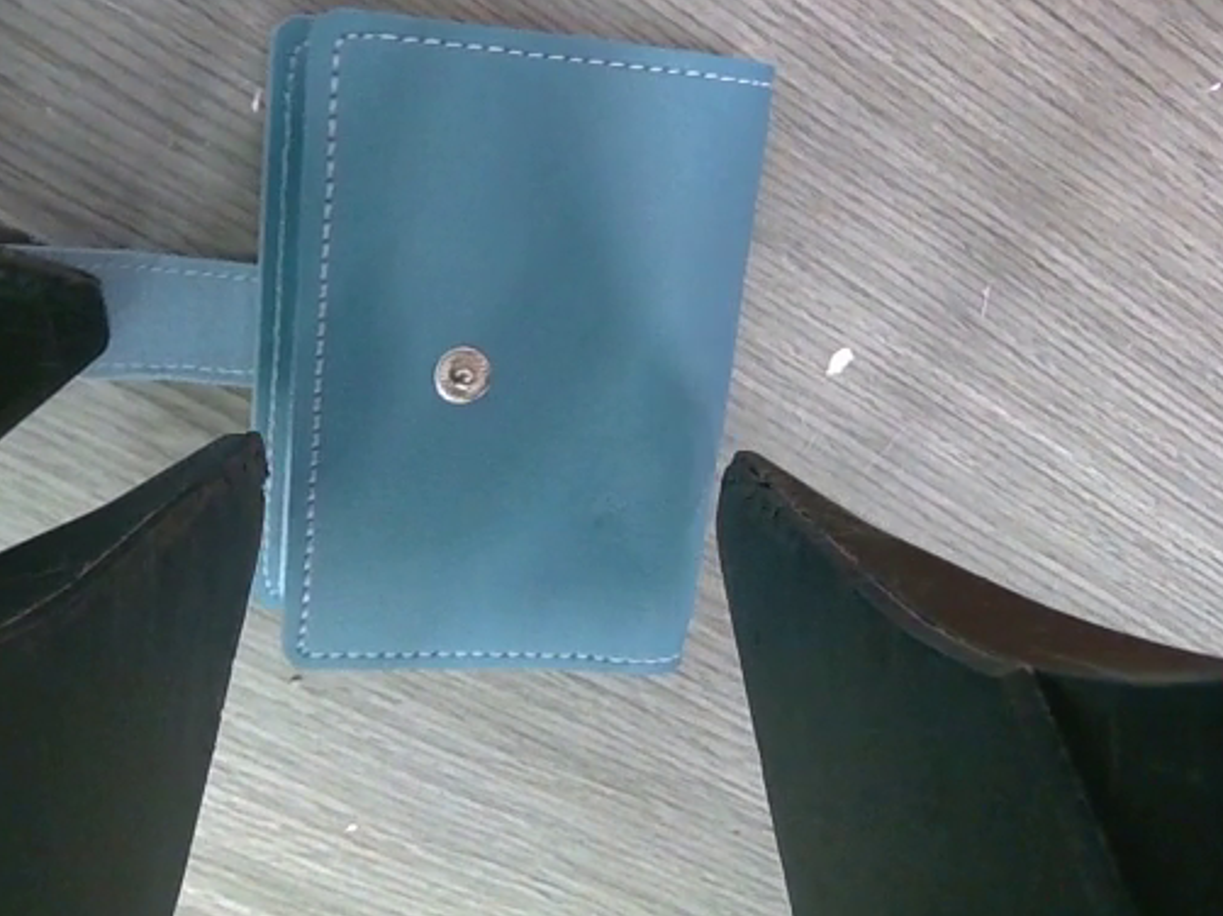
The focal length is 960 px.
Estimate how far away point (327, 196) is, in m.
0.14
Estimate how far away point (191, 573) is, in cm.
11.7
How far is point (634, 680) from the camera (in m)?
0.19
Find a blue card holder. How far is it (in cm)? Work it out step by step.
Position in the image: (481, 332)
Endpoints: (343, 667), (429, 19)
Span in the image = √((429 − 343)² + (667 − 19)²) = 654 px
Physical span ≈ 10.2 cm
Depth = focal length × physical span / span in the image = 960 × 10.2 / 654 = 15.0 cm
